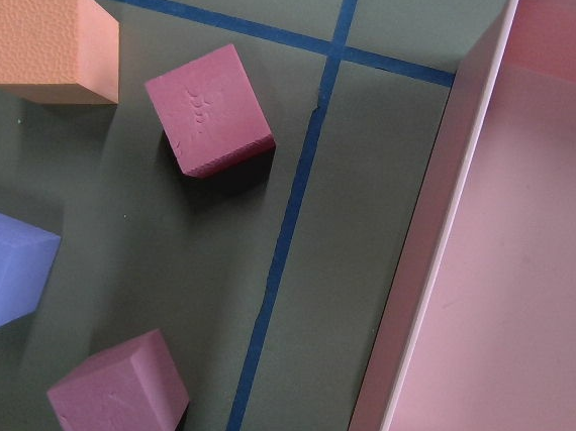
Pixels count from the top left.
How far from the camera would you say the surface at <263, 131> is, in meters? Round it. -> Approx. 0.28 m
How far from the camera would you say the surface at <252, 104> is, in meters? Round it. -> Approx. 0.28 m
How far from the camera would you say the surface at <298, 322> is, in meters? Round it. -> Approx. 0.35 m
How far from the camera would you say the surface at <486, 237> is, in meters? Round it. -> Approx. 0.34 m
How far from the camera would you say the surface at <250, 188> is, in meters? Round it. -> Approx. 0.34 m
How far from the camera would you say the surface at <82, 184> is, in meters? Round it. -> Approx. 0.35 m
